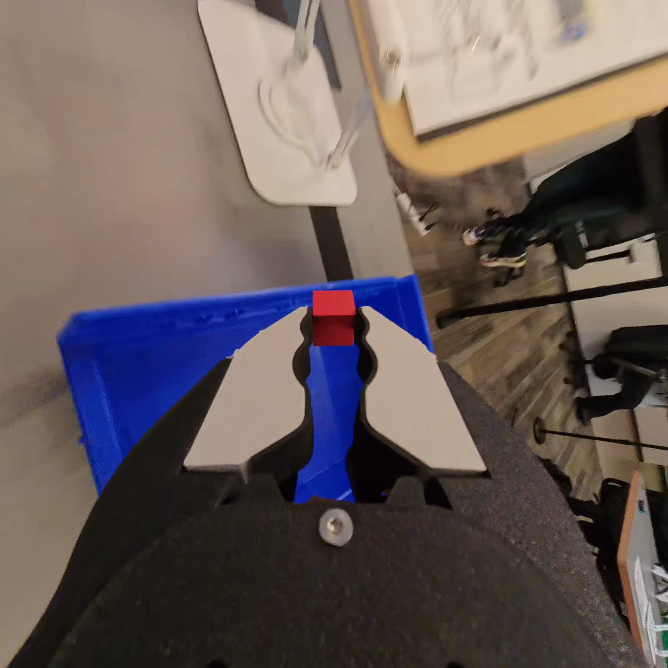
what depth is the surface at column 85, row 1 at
Looks like 236 mm.

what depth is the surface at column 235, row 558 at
Looks like 45 mm.

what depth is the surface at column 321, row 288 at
Looks like 228 mm.

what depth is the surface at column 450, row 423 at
Looks like 72 mm.

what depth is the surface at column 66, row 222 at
Looks like 213 mm.

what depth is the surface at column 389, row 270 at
Looks like 439 mm.

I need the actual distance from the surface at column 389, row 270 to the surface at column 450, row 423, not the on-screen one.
About 391 mm.

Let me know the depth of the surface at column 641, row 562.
The surface at column 641, row 562 sits about 1441 mm away.

